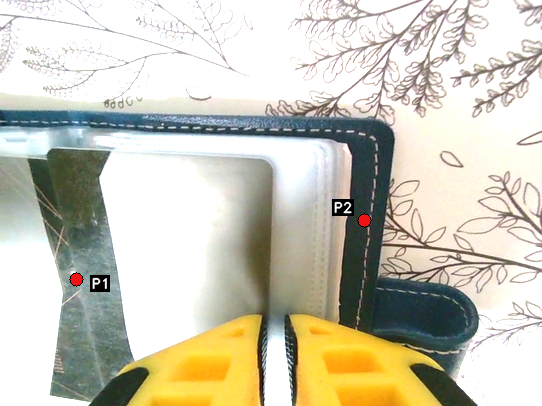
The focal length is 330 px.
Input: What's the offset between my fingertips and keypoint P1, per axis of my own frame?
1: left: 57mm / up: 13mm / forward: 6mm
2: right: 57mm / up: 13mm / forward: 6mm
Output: 1
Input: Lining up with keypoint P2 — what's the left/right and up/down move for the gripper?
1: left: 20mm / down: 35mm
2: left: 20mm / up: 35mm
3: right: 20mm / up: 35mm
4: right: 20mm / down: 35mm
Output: 3
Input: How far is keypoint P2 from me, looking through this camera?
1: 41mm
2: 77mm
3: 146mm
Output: 2
